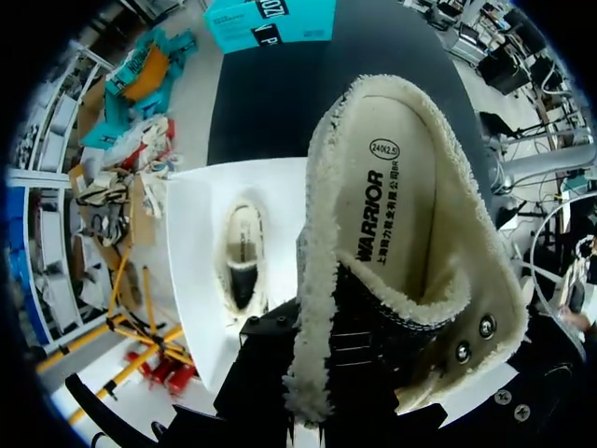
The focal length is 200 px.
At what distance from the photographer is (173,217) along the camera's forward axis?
235 millimetres

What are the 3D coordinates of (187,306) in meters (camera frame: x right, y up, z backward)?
(-0.183, -0.122, -0.254)

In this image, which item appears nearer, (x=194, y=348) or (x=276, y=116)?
(x=194, y=348)

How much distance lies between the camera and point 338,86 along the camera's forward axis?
32.0 cm

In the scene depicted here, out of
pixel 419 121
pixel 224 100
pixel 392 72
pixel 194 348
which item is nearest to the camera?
pixel 419 121

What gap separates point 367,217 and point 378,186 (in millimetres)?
22

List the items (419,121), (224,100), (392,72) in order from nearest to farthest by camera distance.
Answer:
1. (419,121)
2. (392,72)
3. (224,100)

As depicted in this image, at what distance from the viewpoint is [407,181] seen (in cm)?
12.3

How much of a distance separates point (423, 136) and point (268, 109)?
1.020ft

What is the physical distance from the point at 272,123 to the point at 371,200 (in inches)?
11.56

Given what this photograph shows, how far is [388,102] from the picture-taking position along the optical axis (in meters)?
0.118

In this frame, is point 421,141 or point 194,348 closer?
point 421,141

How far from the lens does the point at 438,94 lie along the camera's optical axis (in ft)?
0.903

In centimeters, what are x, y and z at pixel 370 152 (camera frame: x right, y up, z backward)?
(4.6, 5.3, -12.4)

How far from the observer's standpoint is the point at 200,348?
26.5 cm

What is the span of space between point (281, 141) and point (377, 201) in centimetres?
26.8

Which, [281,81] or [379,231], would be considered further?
[281,81]

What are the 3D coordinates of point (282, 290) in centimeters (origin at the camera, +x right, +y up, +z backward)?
(-3.9, -11.3, -34.9)

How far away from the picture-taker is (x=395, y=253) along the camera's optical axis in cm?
12.4

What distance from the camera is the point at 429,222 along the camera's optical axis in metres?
0.126

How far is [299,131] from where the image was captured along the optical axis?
1.082 feet

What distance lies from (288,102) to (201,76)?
58.19 inches

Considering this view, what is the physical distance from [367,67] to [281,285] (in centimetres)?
47.1
